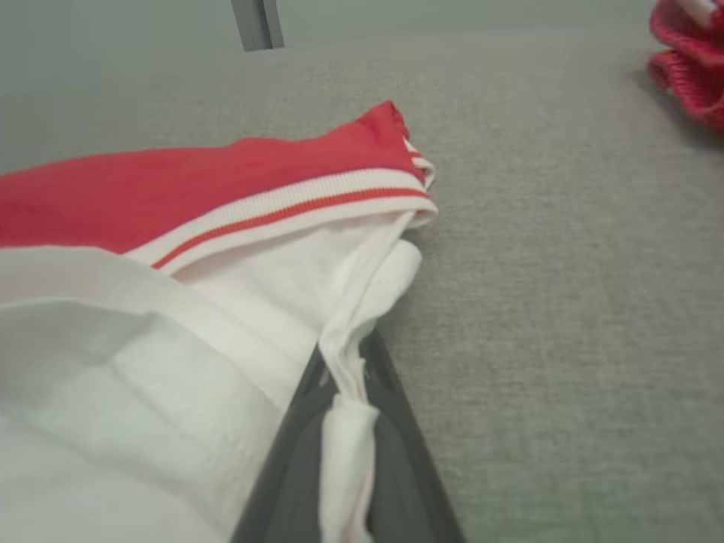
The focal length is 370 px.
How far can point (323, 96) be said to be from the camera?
0.661ft

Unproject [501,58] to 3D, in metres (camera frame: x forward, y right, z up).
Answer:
(0.225, 0.080, 0.122)

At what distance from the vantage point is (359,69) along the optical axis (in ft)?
0.743

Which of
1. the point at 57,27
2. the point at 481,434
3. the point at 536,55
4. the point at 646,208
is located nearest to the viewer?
the point at 481,434

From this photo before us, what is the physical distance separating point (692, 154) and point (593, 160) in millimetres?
40

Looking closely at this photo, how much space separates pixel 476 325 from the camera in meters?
0.100

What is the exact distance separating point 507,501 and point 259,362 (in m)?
0.064

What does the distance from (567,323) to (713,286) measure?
4.6 centimetres

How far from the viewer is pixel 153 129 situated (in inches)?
7.37

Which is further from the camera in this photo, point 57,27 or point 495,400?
point 57,27

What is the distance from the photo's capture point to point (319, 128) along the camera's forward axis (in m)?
0.174

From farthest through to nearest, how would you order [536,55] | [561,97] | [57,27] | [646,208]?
[57,27] → [536,55] → [561,97] → [646,208]

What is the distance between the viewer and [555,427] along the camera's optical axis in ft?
0.270

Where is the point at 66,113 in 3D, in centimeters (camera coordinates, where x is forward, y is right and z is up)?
(21.0, -17.2, 9.2)

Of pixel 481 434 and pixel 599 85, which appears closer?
pixel 481 434

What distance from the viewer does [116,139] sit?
0.182 m

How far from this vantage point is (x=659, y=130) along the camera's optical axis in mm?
161

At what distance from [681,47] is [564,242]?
0.429ft

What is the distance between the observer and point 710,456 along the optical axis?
0.253ft

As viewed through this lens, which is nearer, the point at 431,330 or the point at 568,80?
the point at 431,330

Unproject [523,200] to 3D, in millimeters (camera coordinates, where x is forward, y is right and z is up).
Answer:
(133, 55, 24)

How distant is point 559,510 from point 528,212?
8.9 cm

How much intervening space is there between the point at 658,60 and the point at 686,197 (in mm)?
94
